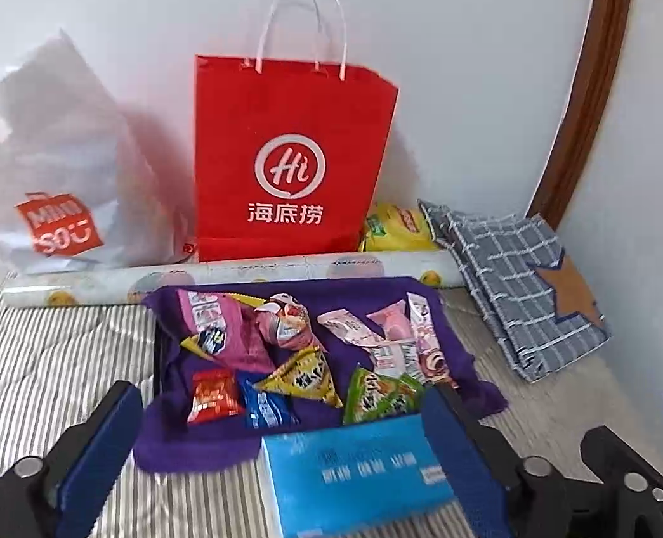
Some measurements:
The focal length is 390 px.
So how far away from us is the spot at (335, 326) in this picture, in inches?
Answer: Estimated at 18 inches.
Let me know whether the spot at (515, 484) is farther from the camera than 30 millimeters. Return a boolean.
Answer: True
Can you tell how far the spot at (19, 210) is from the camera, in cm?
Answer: It's about 34 centimeters away.
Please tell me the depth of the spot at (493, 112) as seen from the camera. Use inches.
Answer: Maybe 24 inches.
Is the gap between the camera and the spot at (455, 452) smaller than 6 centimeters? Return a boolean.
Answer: False
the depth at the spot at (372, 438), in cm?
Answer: 30 centimeters, roughly.
